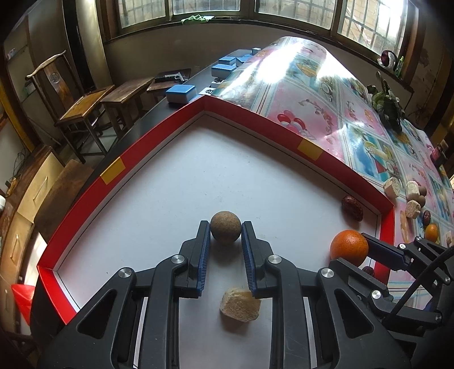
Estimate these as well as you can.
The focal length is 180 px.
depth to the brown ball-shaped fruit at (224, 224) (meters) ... 0.112
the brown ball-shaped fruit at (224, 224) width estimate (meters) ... 0.023
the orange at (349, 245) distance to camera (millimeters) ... 104
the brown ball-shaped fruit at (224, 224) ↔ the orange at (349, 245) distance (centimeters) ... 9.8
